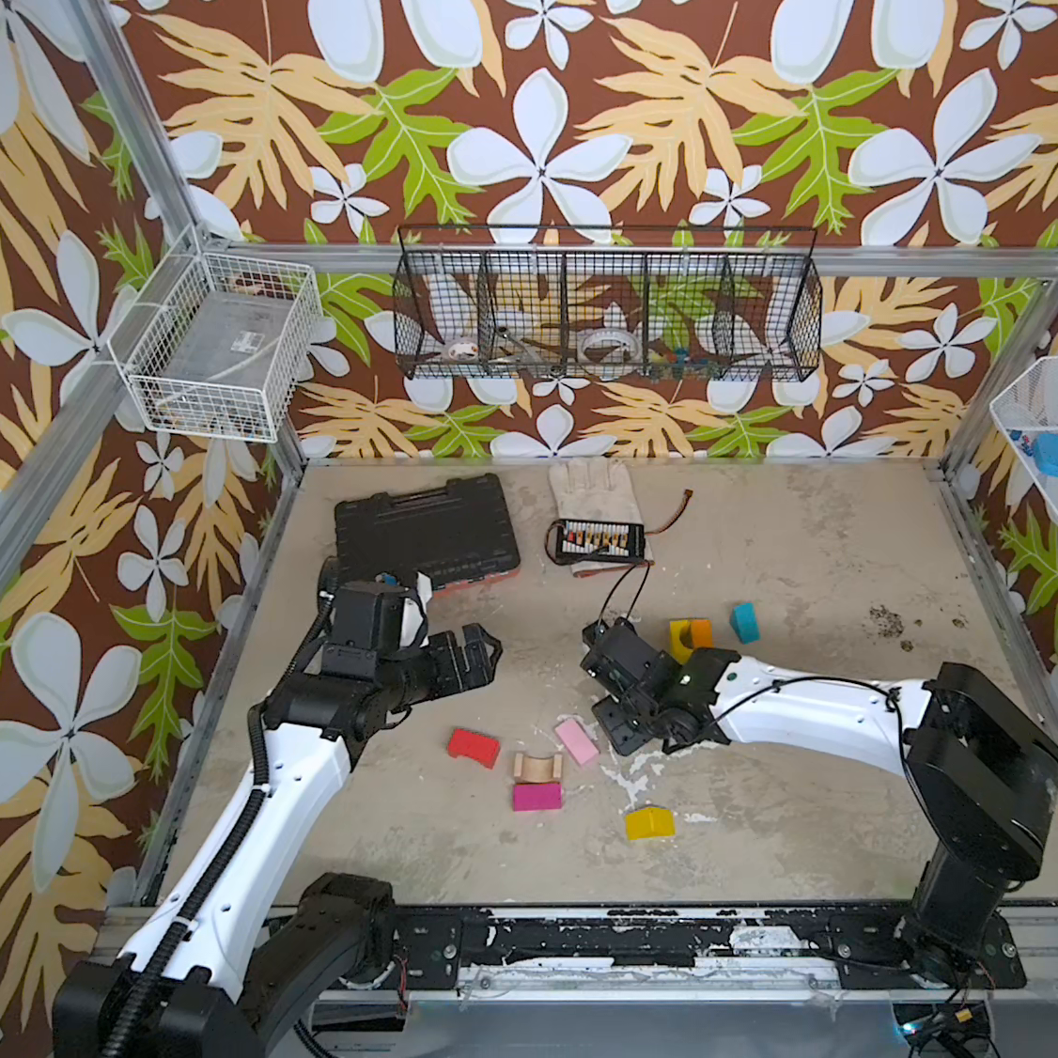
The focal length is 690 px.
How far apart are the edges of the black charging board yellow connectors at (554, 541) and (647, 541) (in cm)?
14.7
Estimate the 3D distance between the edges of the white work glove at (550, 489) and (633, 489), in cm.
14.3
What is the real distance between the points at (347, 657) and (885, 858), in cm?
67.5
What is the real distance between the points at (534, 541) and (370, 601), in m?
0.52
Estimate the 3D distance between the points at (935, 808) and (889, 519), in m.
0.76
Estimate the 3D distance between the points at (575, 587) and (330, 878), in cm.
51.4
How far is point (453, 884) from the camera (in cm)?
80.5
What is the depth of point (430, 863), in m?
0.82
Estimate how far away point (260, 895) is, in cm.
45.7
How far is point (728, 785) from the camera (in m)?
0.88
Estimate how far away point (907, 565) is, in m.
1.09
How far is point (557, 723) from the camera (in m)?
0.92
